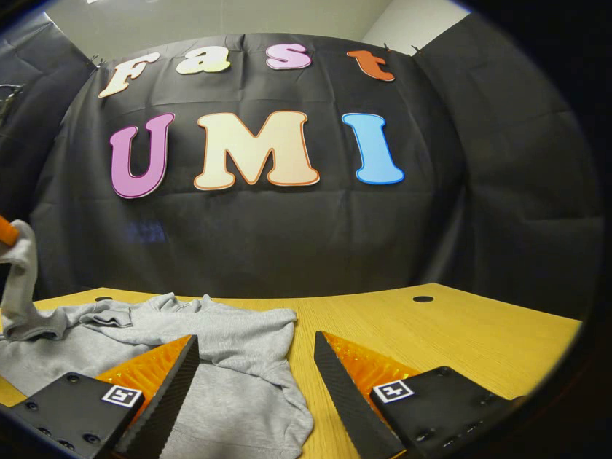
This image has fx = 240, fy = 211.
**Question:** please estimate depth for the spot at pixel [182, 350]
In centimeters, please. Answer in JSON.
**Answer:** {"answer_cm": 10.6}

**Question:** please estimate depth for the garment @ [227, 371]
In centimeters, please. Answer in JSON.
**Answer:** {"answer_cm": 22.1}

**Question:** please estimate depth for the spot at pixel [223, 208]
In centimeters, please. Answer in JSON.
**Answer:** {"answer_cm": 63.8}

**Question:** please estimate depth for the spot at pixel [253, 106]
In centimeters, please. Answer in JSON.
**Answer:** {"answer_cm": 67.0}

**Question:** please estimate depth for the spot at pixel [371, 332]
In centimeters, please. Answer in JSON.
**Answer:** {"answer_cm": 38.2}

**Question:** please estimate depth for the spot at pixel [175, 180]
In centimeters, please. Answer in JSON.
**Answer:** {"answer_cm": 62.4}

